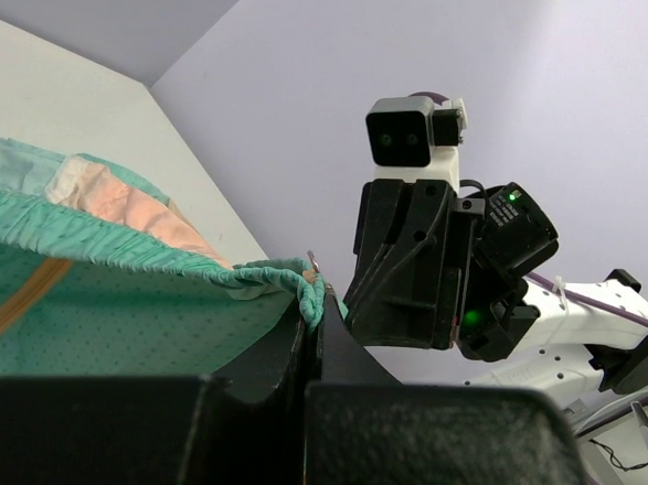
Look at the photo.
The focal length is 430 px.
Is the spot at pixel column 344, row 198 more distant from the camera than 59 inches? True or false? False.
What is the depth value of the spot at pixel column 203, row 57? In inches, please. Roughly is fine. 33 inches.
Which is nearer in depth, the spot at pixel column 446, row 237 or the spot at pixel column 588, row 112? The spot at pixel column 446, row 237.
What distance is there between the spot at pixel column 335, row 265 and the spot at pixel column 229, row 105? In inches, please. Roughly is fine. 15 inches.
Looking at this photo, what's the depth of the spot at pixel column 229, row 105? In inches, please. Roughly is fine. 33 inches.
